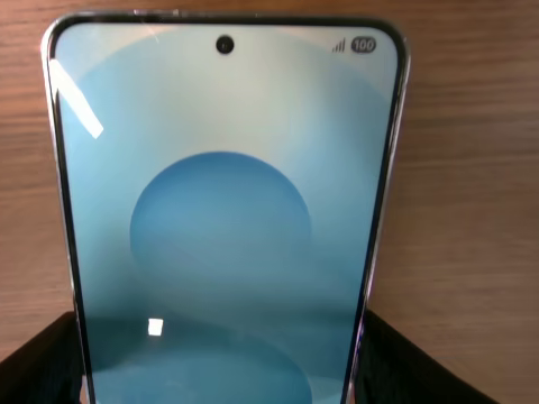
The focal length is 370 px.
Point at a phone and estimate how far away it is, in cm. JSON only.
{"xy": [226, 112], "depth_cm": 7.4}
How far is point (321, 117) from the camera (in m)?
0.073
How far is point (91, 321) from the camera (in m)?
0.088
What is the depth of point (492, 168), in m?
0.118
